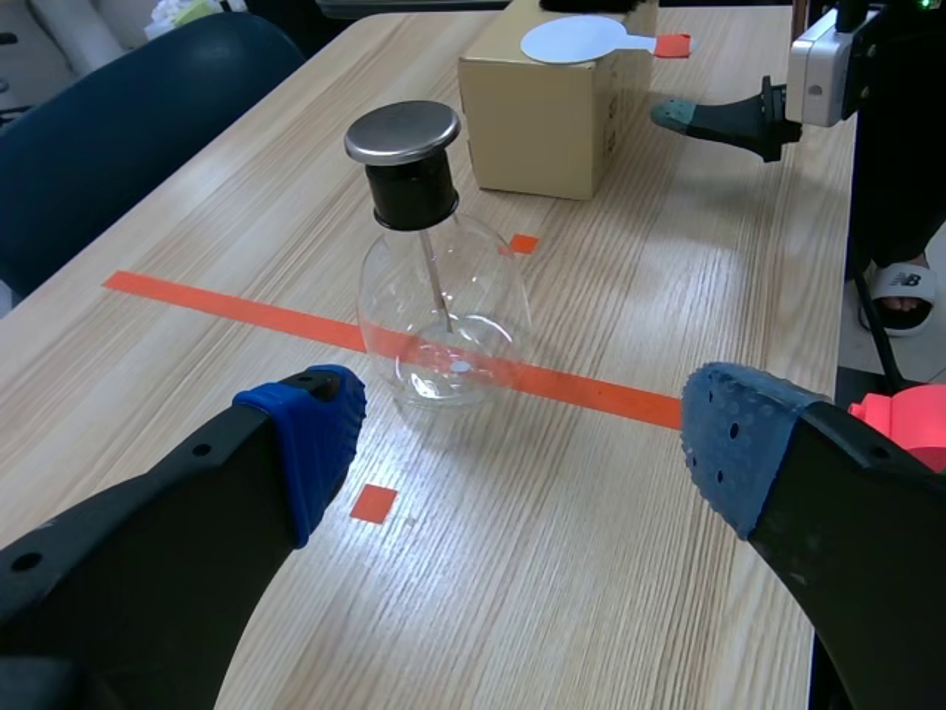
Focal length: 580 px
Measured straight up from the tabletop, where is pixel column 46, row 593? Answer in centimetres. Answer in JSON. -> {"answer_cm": 21.6}
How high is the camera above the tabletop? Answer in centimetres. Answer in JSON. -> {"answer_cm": 26.9}
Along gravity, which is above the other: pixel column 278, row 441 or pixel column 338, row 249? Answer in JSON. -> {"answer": "pixel column 278, row 441"}
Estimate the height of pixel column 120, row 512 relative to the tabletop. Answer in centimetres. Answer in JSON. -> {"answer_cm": 21.1}
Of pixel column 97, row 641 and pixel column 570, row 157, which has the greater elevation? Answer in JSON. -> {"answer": "pixel column 97, row 641"}
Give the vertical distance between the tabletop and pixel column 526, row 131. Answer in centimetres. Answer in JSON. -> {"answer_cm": 5.3}
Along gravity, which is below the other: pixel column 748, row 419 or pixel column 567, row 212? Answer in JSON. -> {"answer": "pixel column 567, row 212"}
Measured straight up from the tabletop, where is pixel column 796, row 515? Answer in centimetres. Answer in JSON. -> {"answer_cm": 17.5}
